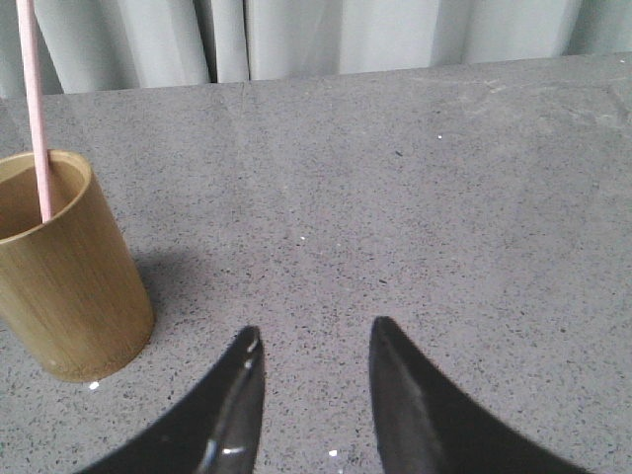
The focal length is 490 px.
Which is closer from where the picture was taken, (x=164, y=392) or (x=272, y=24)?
(x=164, y=392)

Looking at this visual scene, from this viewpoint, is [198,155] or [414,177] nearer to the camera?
[414,177]

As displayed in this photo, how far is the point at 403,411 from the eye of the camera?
8.0 cm

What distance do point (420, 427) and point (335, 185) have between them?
0.397 metres

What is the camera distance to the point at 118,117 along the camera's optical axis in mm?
574

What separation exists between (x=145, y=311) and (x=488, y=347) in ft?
0.757

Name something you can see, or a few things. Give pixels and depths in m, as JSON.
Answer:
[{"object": "chopstick", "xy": [37, 110], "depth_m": 0.283}, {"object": "cylinder", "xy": [64, 286], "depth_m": 0.260}]

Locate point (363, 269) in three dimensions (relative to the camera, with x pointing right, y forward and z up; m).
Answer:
(0.040, 0.380, -0.034)

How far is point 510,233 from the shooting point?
401 millimetres

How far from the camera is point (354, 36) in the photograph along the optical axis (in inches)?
25.05

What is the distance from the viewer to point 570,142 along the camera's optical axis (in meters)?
0.494

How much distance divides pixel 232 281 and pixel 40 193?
14.6 cm

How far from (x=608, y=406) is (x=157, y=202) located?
382 millimetres

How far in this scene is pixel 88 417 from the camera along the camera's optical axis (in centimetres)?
30.0

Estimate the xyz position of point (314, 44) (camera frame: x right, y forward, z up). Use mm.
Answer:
(2, 629, 233)

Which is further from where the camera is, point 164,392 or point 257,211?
point 257,211

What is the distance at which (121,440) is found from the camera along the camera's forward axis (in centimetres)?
28.8

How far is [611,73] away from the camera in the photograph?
1.960 feet
